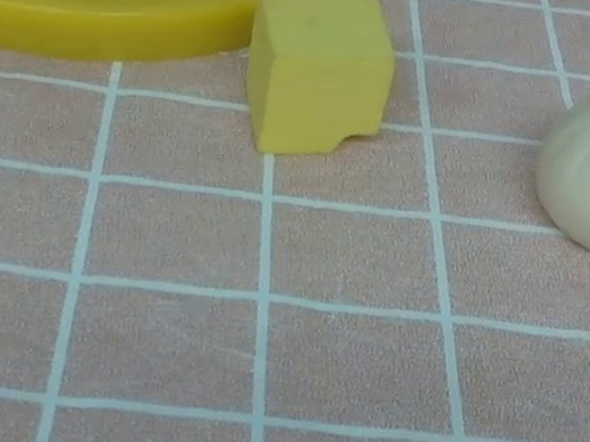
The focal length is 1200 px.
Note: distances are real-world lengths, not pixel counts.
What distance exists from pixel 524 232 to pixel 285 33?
8.9 cm

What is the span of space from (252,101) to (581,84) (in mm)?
118

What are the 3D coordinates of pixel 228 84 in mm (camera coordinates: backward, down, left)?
(-378, -43, 21)

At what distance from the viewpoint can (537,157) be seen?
1.162 feet

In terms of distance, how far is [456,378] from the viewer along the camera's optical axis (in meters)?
0.30

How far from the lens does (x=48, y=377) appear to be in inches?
11.08

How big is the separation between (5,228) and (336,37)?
0.11m

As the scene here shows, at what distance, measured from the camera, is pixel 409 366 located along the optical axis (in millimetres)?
303

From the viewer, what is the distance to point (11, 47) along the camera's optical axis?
14.65 inches

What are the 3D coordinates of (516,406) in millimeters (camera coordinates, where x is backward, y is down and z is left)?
(-298, 46, -55)

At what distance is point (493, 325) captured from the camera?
31.9 cm

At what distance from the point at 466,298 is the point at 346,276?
0.03 m

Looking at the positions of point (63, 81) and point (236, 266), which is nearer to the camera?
point (236, 266)

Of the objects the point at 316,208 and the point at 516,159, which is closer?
the point at 316,208

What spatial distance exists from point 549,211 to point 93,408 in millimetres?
146

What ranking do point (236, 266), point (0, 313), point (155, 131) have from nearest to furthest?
point (0, 313) → point (236, 266) → point (155, 131)

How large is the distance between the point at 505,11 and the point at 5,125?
186mm

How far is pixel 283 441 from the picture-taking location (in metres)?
0.28

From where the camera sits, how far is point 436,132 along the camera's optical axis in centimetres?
37.7

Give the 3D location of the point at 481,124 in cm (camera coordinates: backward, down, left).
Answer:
(-38.4, -3.0, -5.9)

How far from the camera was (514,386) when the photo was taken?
0.30 metres

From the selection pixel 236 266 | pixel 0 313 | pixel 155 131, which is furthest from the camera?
pixel 155 131

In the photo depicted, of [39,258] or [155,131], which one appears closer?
[39,258]
